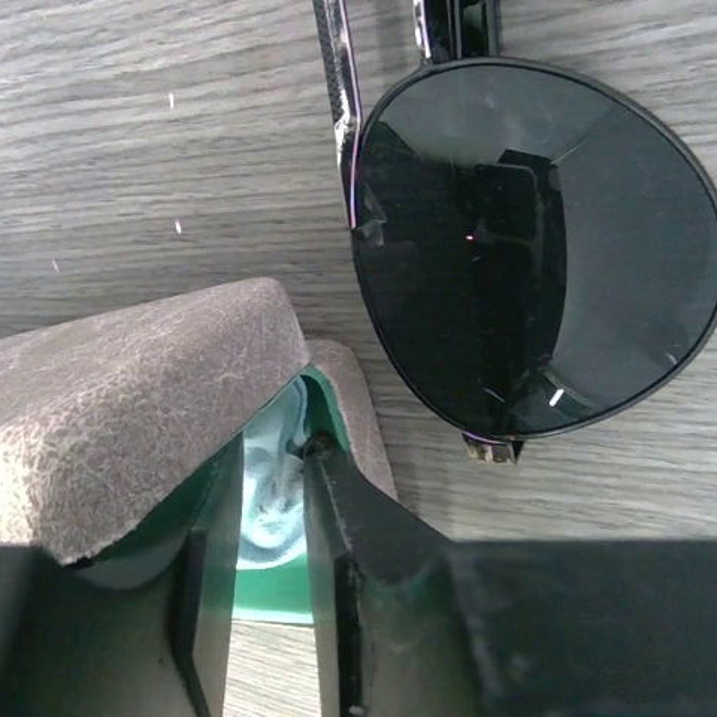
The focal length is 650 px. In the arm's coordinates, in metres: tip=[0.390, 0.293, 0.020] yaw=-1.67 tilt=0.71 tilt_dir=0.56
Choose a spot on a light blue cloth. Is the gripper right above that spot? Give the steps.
Light blue cloth: pixel (274, 433)
Spot straight below the gripper: (268, 444)
Gap right in the picture ≈ 0.003 m
Gap up in the picture ≈ 0.005 m
Picture right, in the arm's axes = (cos(yaw), sin(yaw)) = (cos(-1.67), sin(-1.67)) = (-0.099, -0.995)
Picture up, in the arm's axes = (-sin(yaw), cos(yaw)) = (0.995, -0.099)
Move = gap right × picture right + gap up × picture up = 0.003 × (-0.099, -0.995) + 0.005 × (0.995, -0.099) = (0.005, -0.003) m
Target = tip + move = (0.390, 0.293) + (0.005, -0.003) = (0.395, 0.290) m
Length of the move = √(0.005² + (-0.003)²) = 0.006 m
Lined up (within 0.02 m)? 0.006 < 0.02, so yes
